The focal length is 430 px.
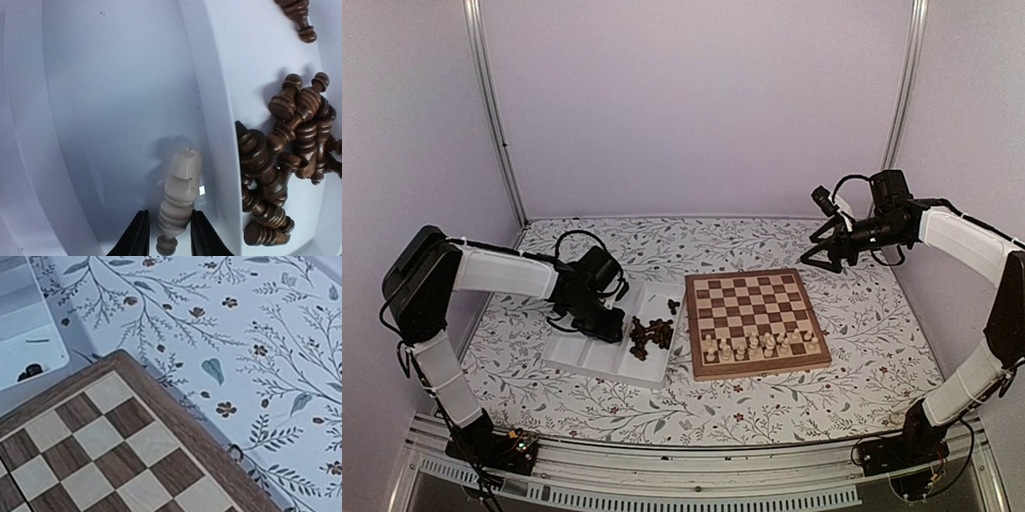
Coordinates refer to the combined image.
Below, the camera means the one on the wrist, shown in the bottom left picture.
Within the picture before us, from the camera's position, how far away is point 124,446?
32.6 centimetres

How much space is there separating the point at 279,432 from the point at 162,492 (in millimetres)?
121

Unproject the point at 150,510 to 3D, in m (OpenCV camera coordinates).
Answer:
(-0.014, 0.088, 0.294)

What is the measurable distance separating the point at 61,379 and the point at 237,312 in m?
0.201

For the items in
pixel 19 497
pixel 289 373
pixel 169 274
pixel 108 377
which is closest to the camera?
pixel 19 497

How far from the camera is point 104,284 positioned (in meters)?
0.490

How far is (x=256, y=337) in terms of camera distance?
0.432 m

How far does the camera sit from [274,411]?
0.376 metres

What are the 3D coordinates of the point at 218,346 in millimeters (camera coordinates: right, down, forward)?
(47, -37, 425)

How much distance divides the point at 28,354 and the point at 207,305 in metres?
0.195

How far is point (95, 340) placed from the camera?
0.433 m

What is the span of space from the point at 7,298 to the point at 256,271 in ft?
0.970

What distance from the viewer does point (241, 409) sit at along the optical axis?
0.377 meters

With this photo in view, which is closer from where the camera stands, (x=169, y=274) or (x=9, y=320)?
(x=9, y=320)

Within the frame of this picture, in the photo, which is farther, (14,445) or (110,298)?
(110,298)

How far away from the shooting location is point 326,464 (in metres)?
0.343

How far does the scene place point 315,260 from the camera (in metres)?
0.523

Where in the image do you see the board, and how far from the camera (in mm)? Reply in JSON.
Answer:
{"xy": [132, 506], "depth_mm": 295}
